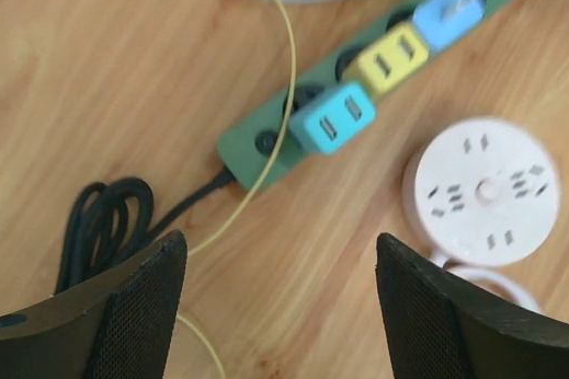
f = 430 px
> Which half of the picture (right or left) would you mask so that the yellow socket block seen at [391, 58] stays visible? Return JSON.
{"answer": "left"}
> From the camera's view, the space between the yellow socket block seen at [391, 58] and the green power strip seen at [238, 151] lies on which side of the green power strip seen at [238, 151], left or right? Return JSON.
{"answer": "right"}
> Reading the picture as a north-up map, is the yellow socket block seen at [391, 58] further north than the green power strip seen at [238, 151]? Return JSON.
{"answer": "yes"}
